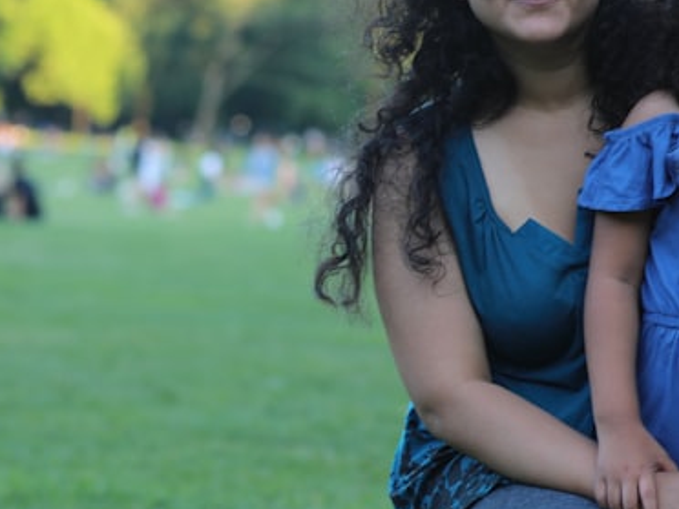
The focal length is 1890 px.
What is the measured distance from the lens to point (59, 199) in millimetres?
41766

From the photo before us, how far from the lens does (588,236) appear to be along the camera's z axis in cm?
340

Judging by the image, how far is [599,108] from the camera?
347cm

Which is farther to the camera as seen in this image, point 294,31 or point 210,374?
point 294,31

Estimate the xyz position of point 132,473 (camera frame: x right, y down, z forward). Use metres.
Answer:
(-0.86, 0.91, 7.80)

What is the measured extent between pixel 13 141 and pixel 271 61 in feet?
60.2

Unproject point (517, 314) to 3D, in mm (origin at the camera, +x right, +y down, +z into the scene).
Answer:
(315, 108, 3402)

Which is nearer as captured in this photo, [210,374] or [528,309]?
[528,309]

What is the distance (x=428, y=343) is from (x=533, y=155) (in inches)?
15.8

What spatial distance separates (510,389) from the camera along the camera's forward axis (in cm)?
347

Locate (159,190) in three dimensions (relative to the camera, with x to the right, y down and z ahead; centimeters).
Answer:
(-381, -136, 3995)

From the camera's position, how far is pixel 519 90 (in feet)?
11.8

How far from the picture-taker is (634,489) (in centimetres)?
313

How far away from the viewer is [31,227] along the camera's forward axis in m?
29.3

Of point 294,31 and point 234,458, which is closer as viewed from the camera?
point 234,458

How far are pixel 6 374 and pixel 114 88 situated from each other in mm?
57769

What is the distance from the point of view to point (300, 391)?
11039 millimetres

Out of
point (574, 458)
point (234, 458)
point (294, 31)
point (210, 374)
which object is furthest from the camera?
point (294, 31)

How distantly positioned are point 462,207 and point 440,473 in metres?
0.50

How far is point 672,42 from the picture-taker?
3329mm

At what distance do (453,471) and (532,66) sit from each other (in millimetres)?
760

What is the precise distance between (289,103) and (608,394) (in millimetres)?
75192

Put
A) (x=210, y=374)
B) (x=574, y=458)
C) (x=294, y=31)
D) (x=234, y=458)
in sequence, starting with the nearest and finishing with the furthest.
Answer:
(x=574, y=458)
(x=234, y=458)
(x=210, y=374)
(x=294, y=31)
